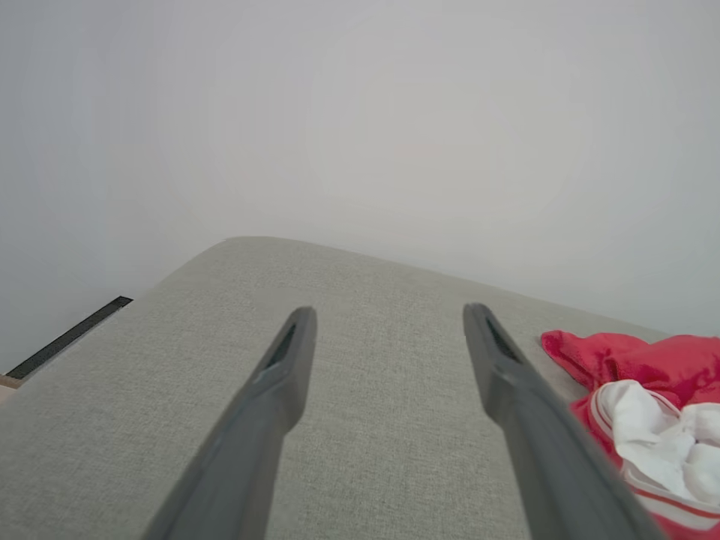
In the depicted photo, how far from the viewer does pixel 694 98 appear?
518mm

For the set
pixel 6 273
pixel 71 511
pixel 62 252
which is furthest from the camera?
pixel 62 252

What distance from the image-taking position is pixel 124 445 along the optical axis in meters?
0.24

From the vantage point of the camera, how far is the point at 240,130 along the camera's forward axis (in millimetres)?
675

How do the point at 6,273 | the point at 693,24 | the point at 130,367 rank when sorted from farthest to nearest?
1. the point at 6,273
2. the point at 693,24
3. the point at 130,367

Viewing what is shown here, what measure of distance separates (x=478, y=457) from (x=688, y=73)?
65.2 centimetres

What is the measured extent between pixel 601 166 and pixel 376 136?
385 mm

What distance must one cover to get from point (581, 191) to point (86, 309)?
1.01 metres

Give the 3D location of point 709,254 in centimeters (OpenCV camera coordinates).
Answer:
(64.4, -3.0, 60.5)

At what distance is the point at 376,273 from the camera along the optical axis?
0.49 m

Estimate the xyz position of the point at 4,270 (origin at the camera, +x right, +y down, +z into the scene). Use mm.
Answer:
(-573, 1, 618)

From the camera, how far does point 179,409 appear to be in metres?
0.27

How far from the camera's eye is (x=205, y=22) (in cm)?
61.2

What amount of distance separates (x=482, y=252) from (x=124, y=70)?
711 millimetres

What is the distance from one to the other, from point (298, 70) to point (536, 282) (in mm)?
570

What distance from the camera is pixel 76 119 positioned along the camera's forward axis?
0.67 metres

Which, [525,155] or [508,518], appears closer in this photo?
[508,518]

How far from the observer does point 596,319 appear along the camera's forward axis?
49.1cm

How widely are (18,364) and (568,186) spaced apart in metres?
1.03

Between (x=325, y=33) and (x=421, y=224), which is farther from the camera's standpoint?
(x=421, y=224)

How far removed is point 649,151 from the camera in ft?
1.84

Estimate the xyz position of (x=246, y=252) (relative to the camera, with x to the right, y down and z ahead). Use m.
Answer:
(-0.150, -0.023, 0.507)

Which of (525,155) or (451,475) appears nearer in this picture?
(451,475)
